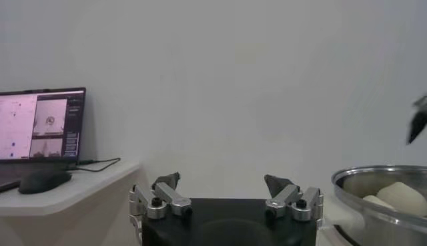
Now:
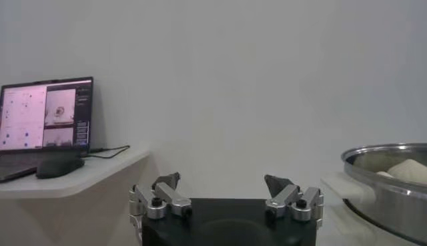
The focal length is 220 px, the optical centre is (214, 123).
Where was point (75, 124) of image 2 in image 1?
[65, 134]
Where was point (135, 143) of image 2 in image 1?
[125, 155]
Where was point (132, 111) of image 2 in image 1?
[124, 124]
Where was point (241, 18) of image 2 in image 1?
[236, 35]
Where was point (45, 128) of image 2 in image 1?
[33, 138]
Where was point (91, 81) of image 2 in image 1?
[84, 91]
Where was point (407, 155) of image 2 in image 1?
[396, 177]
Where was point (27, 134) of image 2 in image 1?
[13, 144]
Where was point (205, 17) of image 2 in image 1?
[201, 33]
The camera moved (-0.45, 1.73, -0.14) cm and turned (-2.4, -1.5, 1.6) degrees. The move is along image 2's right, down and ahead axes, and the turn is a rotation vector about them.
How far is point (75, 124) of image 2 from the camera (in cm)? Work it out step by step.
Same point in image 1: (65, 134)
Lens distortion: small
Corrected for the turn = (65, 134) rotated by (2.4, 1.5, -1.6) degrees = (74, 129)
Disparity in y = 129 − 124 = 5 px, too small to triangulate
Depth by eye ≈ 67.4 cm
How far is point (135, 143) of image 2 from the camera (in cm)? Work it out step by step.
Same point in image 1: (125, 155)
Lens distortion: small
Corrected for the turn = (125, 155) rotated by (2.4, 1.5, -1.6) degrees = (133, 148)
Disparity in y = 148 − 143 = 5 px, too small to triangulate
Depth by eye ≈ 71.2 cm
